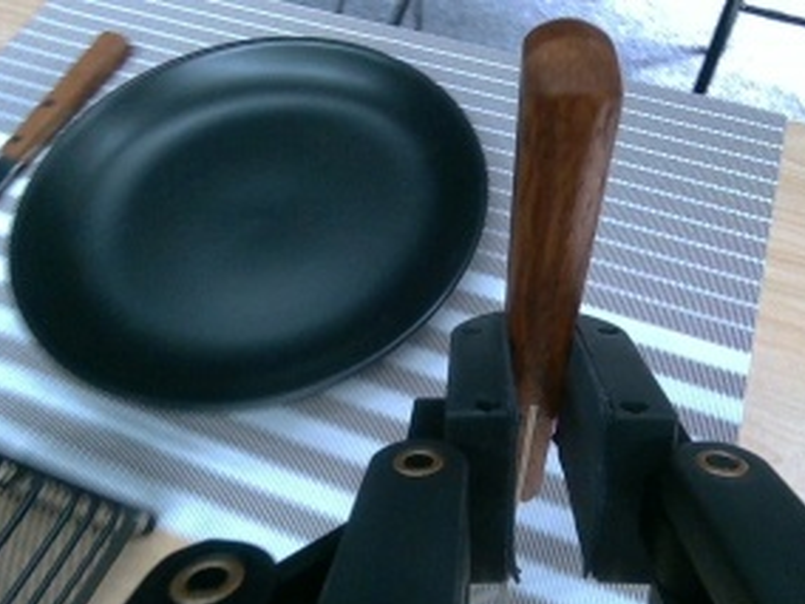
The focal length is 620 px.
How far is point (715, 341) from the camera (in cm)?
26.8
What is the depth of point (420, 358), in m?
0.268
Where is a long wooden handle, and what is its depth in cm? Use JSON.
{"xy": [571, 86], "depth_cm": 6.2}
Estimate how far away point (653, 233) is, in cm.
29.5
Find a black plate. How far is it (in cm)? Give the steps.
Pixel: (250, 219)
Opposite edges: (13, 239), (482, 201)
Span in the image = √((482 - 13)² + (239 - 201)²) = 471 px
Physical span ≈ 20.9 cm
Depth = focal length · physical span / span in the image = 620 · 20.9 / 471 = 27.5 cm
